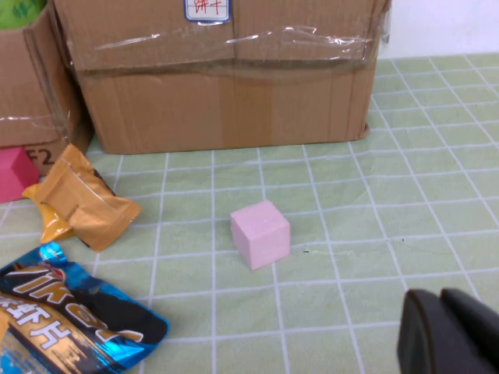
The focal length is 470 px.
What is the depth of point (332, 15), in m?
0.406
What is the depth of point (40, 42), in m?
0.403
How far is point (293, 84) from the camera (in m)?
0.458
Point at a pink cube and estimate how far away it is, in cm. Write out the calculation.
Position in the image: (261, 234)
Endpoints: (250, 205), (273, 262)
Apparent size = sqrt((273 - 250)^2 + (262 - 205)^2) = 61 px
Actual size ≈ 5.0 cm
Depth = focal length * actual size / apparent size = 470 * 5.0 / 61 = 38.5 cm
